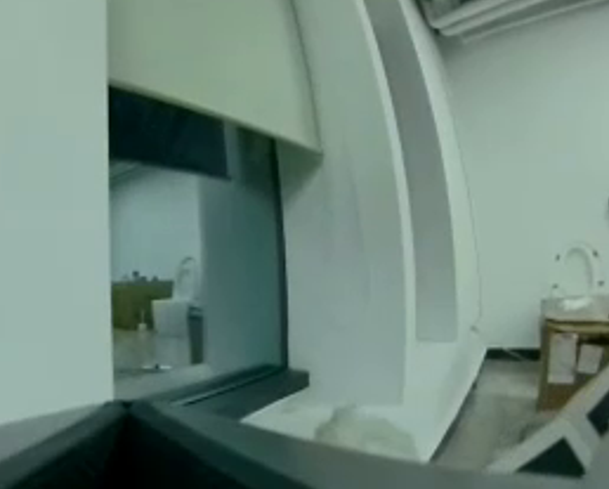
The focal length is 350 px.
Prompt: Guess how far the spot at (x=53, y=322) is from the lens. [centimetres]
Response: approx. 24.8 centimetres

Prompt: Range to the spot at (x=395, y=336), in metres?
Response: approx. 1.008 metres

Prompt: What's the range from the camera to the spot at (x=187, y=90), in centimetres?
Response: approx. 62.1 centimetres

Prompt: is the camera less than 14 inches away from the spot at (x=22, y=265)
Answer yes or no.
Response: yes

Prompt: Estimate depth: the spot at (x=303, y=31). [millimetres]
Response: approx. 1101 millimetres

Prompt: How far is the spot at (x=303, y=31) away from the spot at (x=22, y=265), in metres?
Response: approx. 1.148 metres

